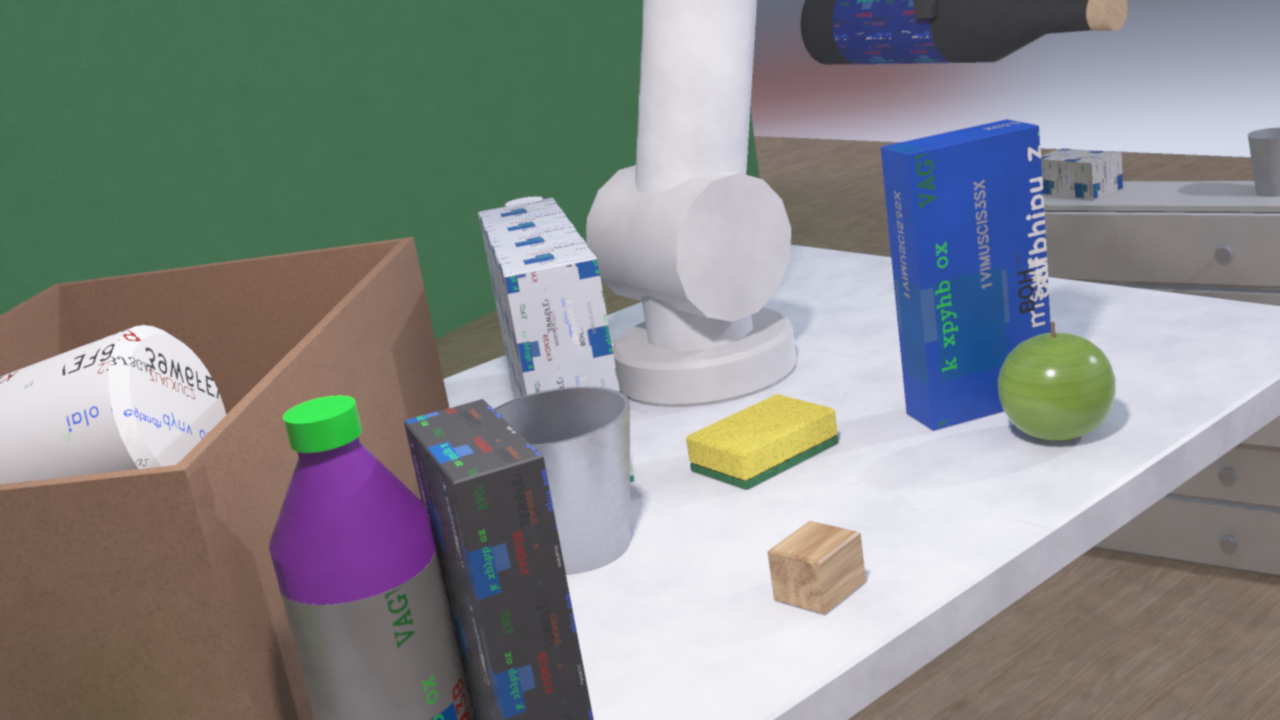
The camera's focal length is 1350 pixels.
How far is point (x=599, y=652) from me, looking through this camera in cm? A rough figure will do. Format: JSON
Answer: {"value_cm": 70}
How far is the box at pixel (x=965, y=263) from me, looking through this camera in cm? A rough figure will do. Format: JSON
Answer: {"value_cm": 87}
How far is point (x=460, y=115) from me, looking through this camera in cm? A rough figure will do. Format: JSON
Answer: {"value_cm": 444}
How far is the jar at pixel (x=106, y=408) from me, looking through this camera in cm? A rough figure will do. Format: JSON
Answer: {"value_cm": 61}
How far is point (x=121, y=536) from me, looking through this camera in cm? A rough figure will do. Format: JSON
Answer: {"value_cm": 57}
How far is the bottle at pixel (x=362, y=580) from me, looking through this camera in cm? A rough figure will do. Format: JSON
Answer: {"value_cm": 55}
